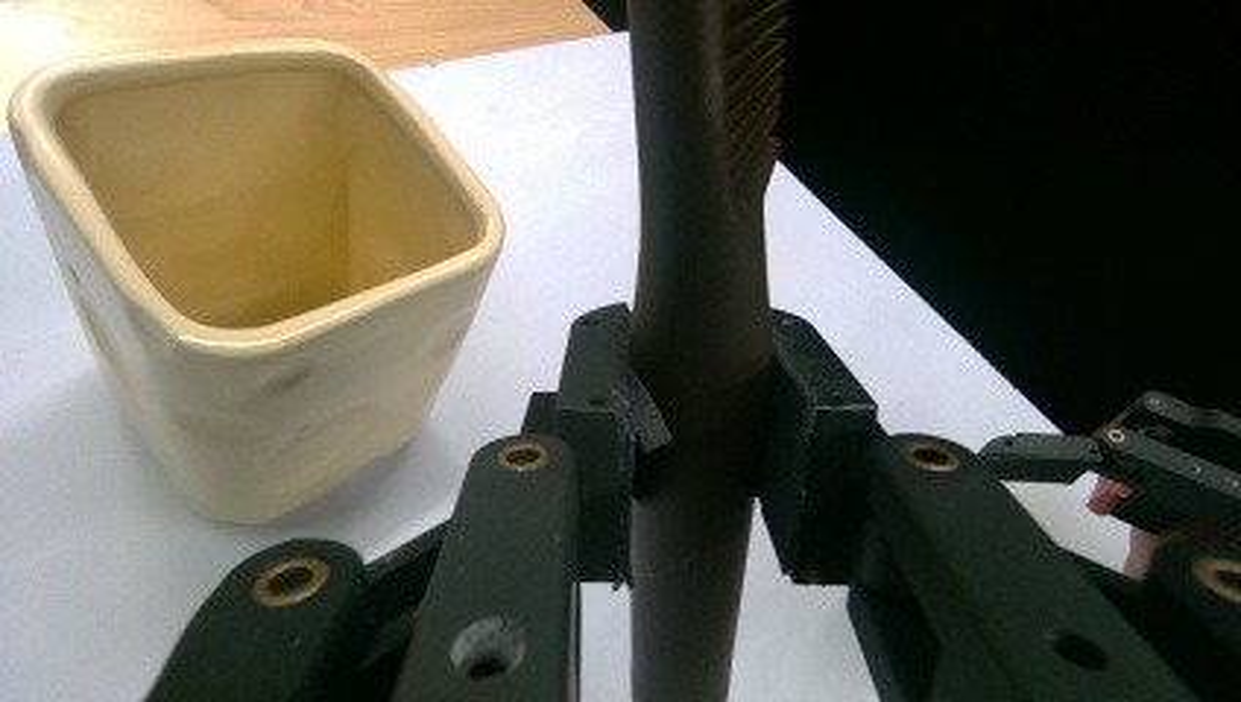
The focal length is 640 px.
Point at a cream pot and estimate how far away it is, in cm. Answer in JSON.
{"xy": [264, 364], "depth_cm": 11.9}
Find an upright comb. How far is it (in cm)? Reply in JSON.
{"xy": [700, 220], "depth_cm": 8.0}
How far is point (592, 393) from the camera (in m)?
0.08
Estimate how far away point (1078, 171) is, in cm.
77.8
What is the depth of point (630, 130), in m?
0.41
